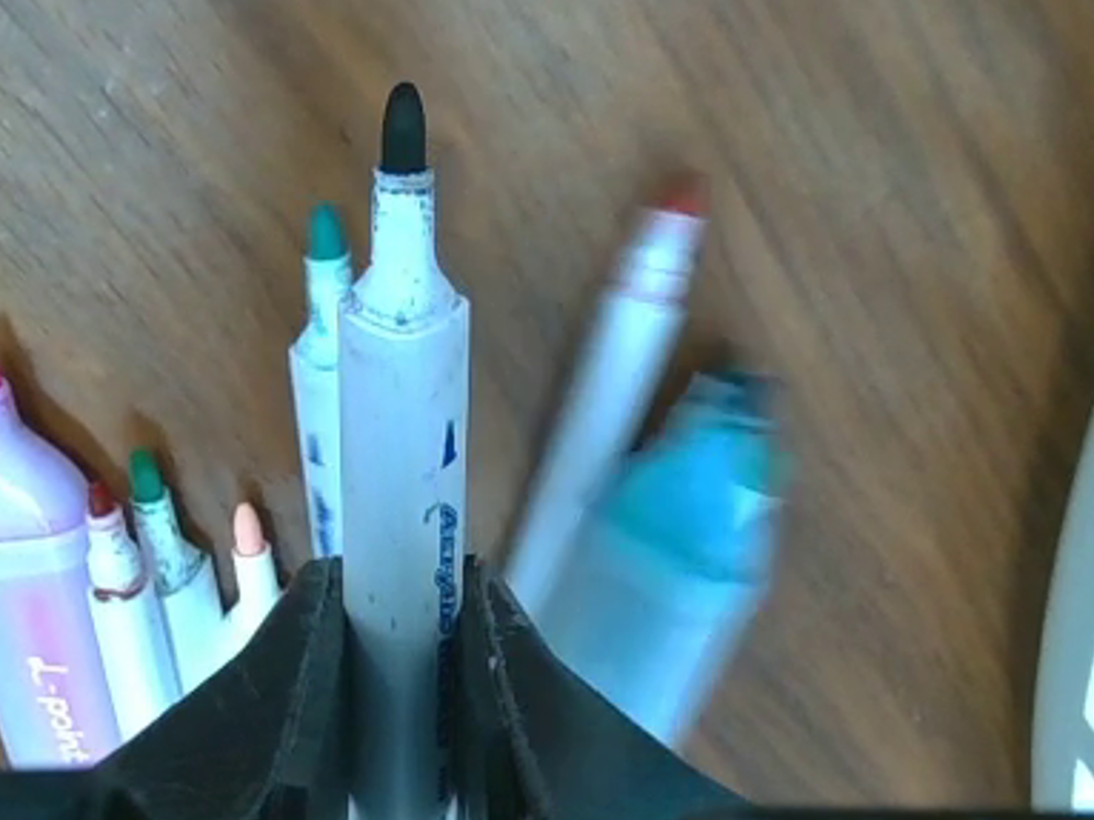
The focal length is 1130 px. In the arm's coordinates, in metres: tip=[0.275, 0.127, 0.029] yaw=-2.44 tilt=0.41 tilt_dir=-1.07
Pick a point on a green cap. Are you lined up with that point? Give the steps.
Green cap: at (324, 221)
Spot straight below the gripper: (403, 581)
Offset right in the picture ≈ -0.009 m
Offset up in the picture ≈ 0.044 m
Picture right, in the arm's axes = (cos(yaw), sin(yaw)) = (cos(-2.44), sin(-2.44)) = (-0.764, -0.645)
Picture up, in the arm's axes = (-sin(yaw), cos(yaw)) = (0.645, -0.764)
Move = offset right × picture right + offset up × picture up = -0.009 × (-0.764, -0.645) + 0.044 × (0.645, -0.764) = (0.035, -0.028) m
New position = tip + move = (0.275, 0.127) + (0.035, -0.028) = (0.310, 0.099) m
Distance to move = √(0.035² + (-0.028)²) = 0.045 m
Lined up (within 0.02 m)? 0.045 ≥ 0.02, so no
